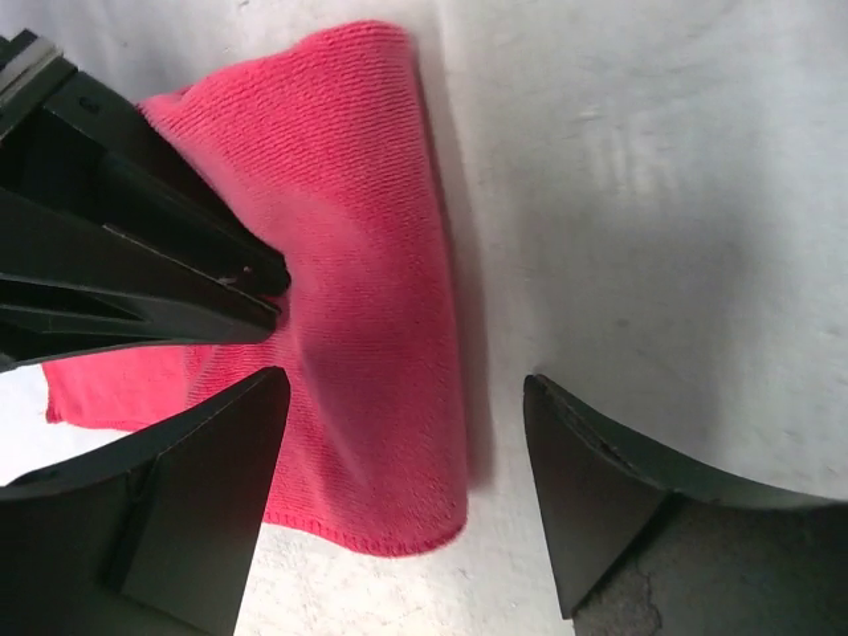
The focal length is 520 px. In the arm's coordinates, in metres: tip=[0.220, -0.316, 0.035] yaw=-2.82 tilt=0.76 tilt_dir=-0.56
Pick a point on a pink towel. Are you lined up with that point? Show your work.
Pink towel: at (308, 135)
Where the gripper would land, going straight down: (403, 383)
Offset right in the image: about -0.024 m
Offset up in the image: about 0.066 m
Image right, in the arm's axes = (cos(yaw), sin(yaw)) = (cos(-2.82), sin(-2.82)) = (-0.949, -0.316)
Image up, in the arm's axes = (-sin(yaw), cos(yaw)) = (0.316, -0.949)
Move = offset right * image right + offset up * image up = -0.024 * (-0.949, -0.316) + 0.066 * (0.316, -0.949) = (0.044, -0.055) m
Goal = tip + move = (0.220, -0.316) + (0.044, -0.055) = (0.264, -0.371) m
Distance to move = sqrt(0.044^2 + (-0.055)^2) = 0.070 m
Lined up (within 0.02 m)? 0.070 >= 0.02, so no
